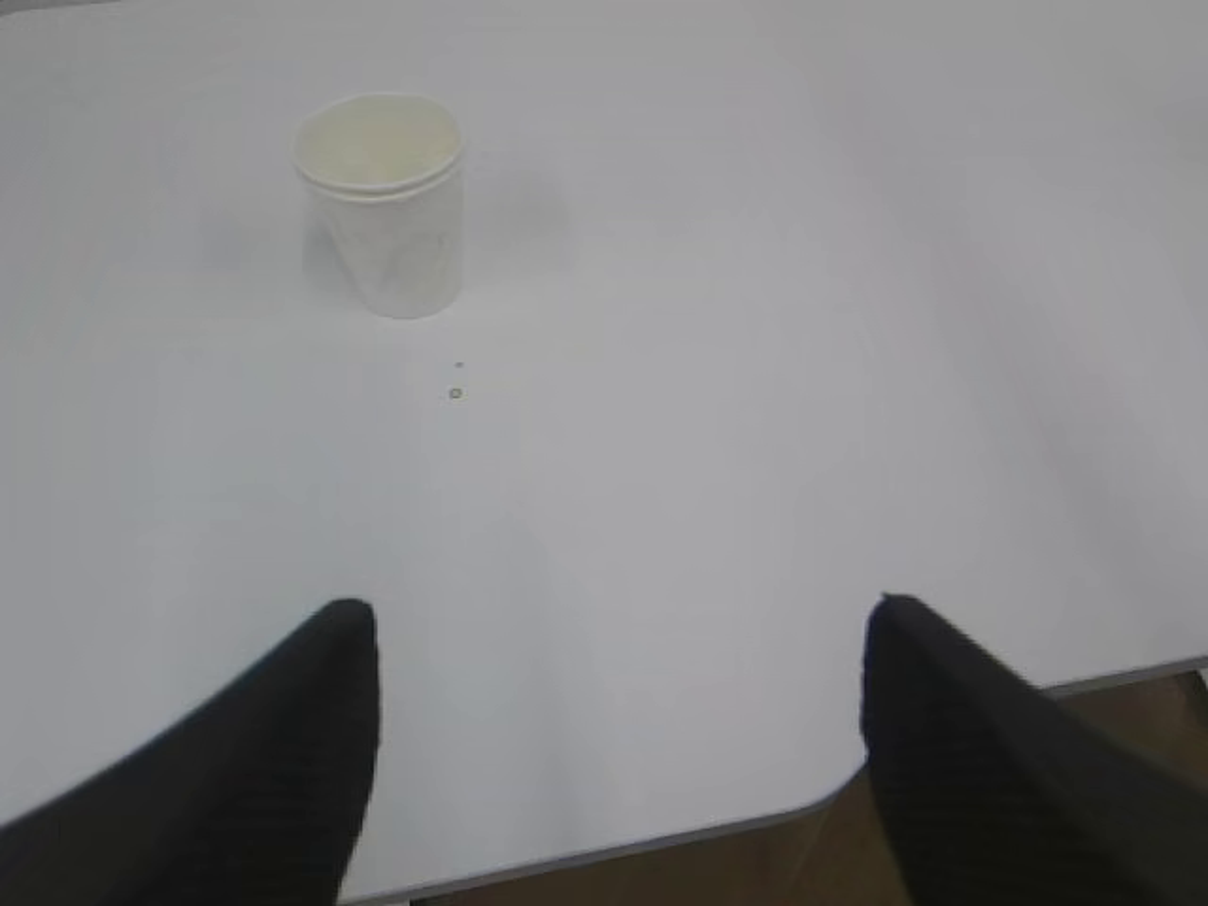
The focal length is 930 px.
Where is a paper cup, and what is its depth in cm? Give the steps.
Pixel: (382, 206)
Edge pixels: (378, 95), (378, 314)
Apparent size = 314 − 95 = 219 px
Real size ≈ 10.3 cm
Distance = focal length × real size / apparent size = 930 × 10.3 / 219 = 43.7 cm
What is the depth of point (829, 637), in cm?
37.0
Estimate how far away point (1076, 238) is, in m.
0.50
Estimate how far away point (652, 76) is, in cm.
59.5
